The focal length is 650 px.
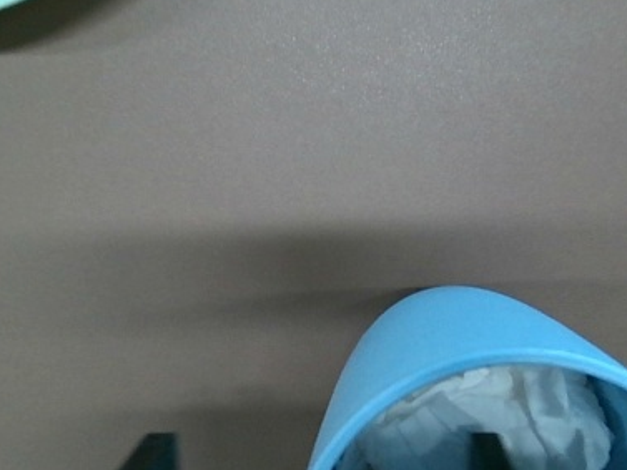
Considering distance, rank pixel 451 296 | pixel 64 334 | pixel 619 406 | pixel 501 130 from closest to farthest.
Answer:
pixel 619 406, pixel 451 296, pixel 501 130, pixel 64 334

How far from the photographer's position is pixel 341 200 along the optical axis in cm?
20.7

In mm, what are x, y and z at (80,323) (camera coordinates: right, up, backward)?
(-76, -29, -219)

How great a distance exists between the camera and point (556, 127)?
0.652ft

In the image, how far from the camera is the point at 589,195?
0.20 metres

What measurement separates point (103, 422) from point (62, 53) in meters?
0.12

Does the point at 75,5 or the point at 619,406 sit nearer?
the point at 619,406

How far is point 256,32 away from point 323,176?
0.05 meters

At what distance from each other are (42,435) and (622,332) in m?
0.20

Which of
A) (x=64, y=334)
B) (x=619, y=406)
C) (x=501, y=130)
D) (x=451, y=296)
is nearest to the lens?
(x=619, y=406)

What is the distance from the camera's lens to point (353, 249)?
0.21 meters

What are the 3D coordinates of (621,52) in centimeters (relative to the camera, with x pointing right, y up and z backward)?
(9.7, 5.8, -19.4)

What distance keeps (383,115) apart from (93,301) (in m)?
0.11

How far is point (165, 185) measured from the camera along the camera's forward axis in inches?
8.30

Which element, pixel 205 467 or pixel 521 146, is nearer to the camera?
pixel 521 146

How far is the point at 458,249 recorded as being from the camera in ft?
0.68

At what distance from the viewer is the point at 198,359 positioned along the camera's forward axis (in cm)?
21.8

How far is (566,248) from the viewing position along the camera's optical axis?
204 millimetres

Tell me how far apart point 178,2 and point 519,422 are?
6.22 inches

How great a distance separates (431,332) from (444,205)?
0.258ft

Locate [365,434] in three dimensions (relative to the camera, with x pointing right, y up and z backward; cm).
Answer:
(1.3, -4.9, -15.9)

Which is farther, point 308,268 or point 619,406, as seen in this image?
point 308,268

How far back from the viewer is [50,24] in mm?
206
